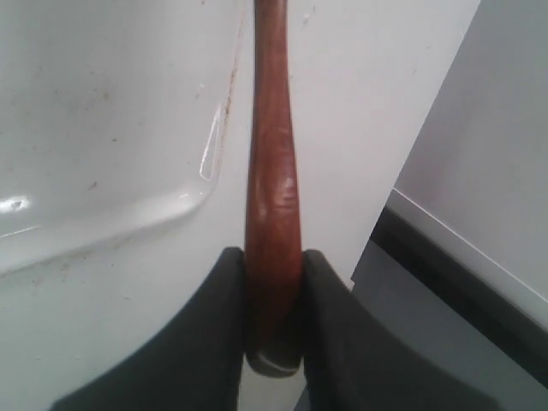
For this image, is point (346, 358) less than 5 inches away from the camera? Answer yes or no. Yes
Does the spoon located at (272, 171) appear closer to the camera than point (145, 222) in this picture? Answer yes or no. Yes
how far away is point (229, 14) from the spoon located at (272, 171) 7.2 inches
